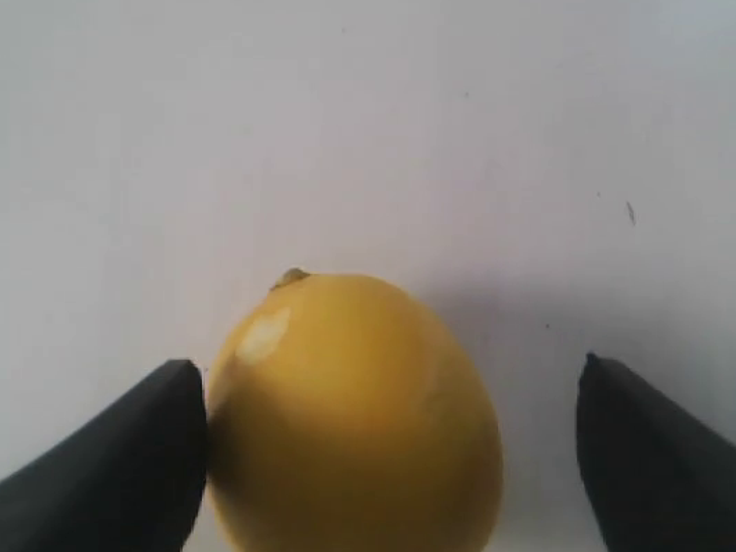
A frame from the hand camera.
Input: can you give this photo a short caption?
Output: yellow fruit between two dark gripper fingers
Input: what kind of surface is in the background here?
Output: a plain whitish surface with small dark specks
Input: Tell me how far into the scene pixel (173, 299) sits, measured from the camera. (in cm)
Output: 15.8 centimetres
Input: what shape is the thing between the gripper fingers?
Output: it's rounded, with a small nub near the top.
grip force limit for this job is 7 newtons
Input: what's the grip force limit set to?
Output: 7 newtons
